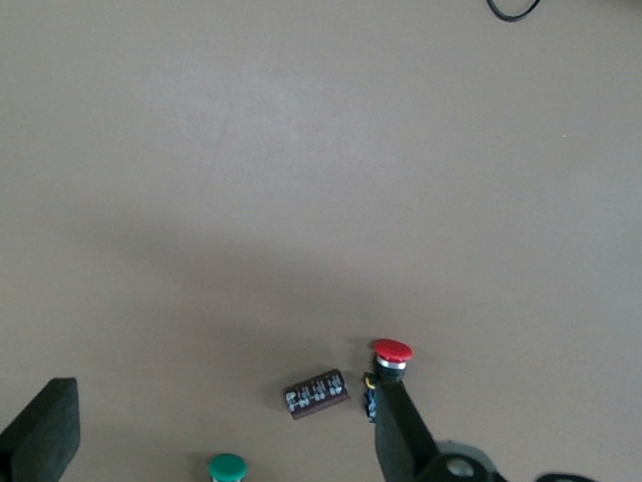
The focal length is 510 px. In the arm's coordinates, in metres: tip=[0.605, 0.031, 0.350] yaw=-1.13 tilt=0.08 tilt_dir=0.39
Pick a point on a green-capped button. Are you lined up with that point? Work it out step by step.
Green-capped button: at (229, 469)
Where the gripper would land: (250, 254)
Error right in the image ≈ -0.025 m
Error up in the image ≈ -0.216 m
Image right, in the arm's axes = (cos(yaw), sin(yaw)) = (cos(-1.13), sin(-1.13)) = (0.427, -0.904)
Image up, in the arm's axes = (-sin(yaw), cos(yaw)) = (0.904, 0.427)
Move = error right × image right + error up × image up = -0.025 × (0.427, -0.904) + (-0.216) × (0.904, 0.427) = (-0.206, -0.070) m
Goal = tip + move = (0.605, 0.031) + (-0.206, -0.070) = (0.399, -0.039) m
Distance to move = √((-0.206)² + (-0.070)²) = 0.218 m
Lined up (within 0.02 m)? 0.218 ≥ 0.02, so no
